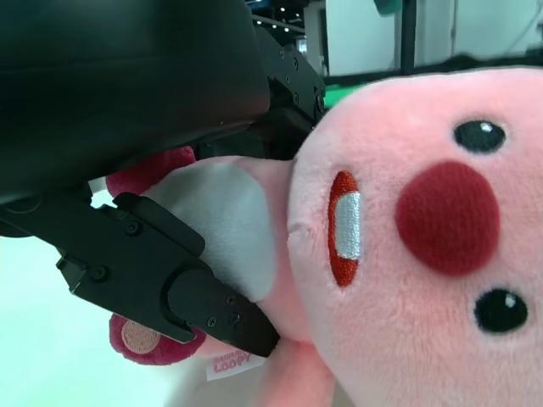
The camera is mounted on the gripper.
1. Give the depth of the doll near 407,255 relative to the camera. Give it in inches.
2.8 inches.
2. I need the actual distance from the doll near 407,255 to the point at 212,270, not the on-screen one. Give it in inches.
2.2 inches.
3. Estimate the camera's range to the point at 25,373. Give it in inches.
7.9 inches.
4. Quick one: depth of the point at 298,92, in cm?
12.2 centimeters.
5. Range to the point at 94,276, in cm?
7.8 centimeters.
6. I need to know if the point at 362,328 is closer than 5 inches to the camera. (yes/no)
Yes.
